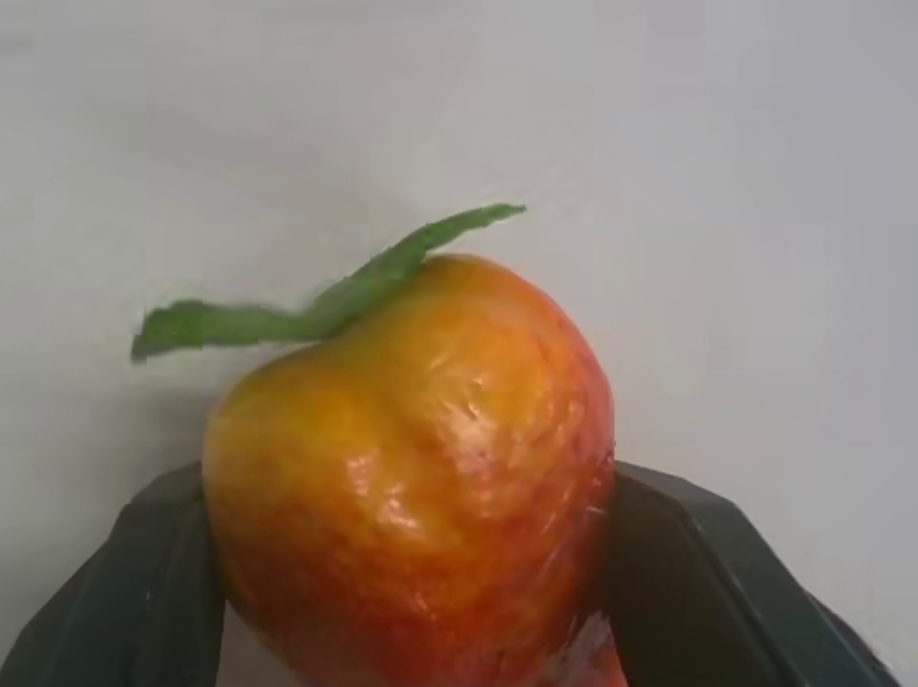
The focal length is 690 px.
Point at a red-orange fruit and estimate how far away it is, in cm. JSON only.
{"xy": [423, 543], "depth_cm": 7.1}
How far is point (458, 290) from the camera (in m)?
0.08
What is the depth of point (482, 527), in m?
0.07
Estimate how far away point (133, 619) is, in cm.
6.2
